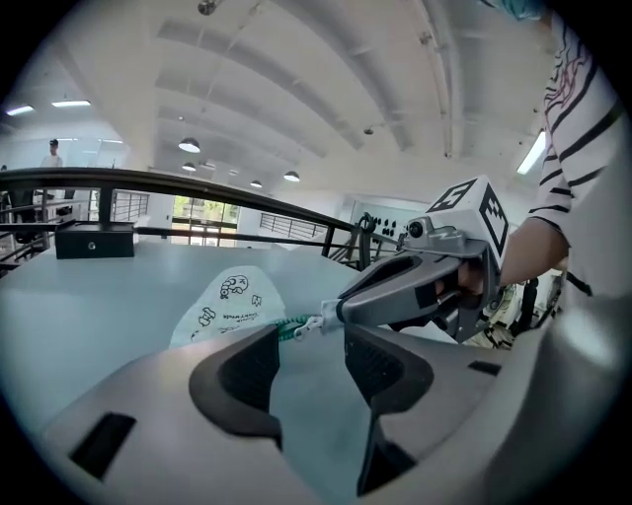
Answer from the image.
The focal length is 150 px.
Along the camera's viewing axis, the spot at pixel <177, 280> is 25 centimeters out.
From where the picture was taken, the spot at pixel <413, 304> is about 10 centimeters away.
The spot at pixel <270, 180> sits 603 centimeters from the camera.
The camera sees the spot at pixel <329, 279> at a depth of 52 centimeters.
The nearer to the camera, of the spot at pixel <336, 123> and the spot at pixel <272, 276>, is the spot at pixel <272, 276>.
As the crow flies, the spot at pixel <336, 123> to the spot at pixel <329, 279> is 460 centimeters.
